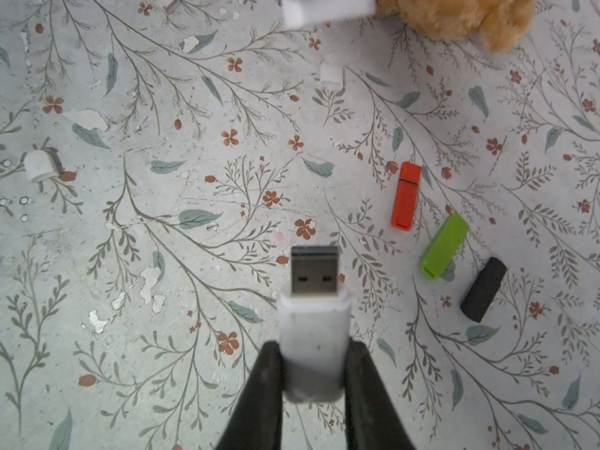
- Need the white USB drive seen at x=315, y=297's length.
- I'd put the white USB drive seen at x=315, y=297 at 4.4 cm.
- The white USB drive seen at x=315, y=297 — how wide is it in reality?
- That'd be about 1.9 cm.
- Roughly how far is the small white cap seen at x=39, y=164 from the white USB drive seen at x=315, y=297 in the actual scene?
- About 24.1 cm, straight-line.
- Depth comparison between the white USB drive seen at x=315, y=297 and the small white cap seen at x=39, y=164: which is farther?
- The farther one is the small white cap.
